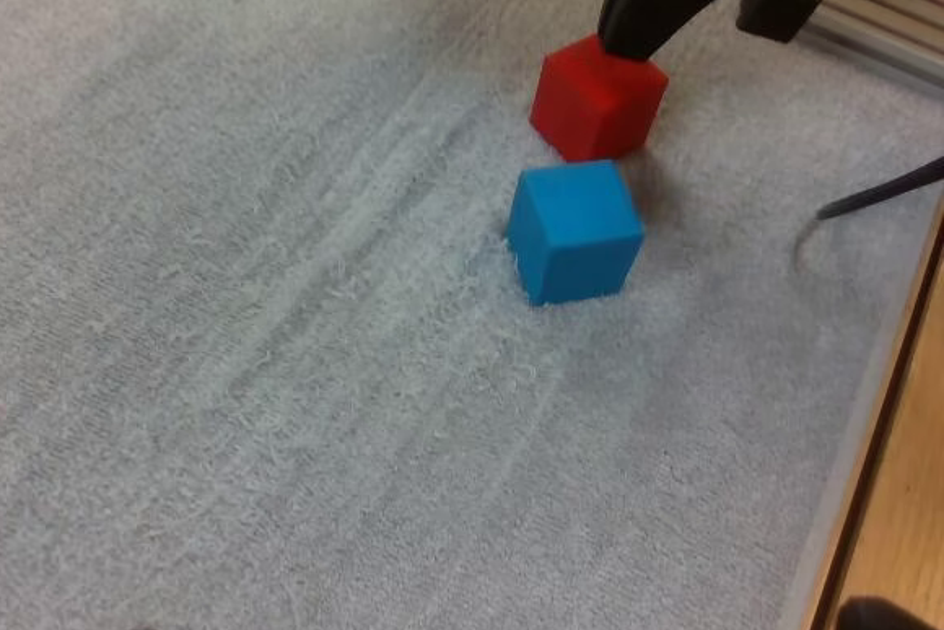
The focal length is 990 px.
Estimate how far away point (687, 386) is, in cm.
38.4
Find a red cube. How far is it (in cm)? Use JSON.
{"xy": [598, 98], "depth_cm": 41.2}
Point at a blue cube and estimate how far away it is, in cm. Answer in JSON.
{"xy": [573, 230], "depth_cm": 37.5}
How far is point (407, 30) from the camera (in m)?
0.482
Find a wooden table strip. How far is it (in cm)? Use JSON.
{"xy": [895, 497], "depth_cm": 36.7}
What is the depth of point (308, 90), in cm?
45.5
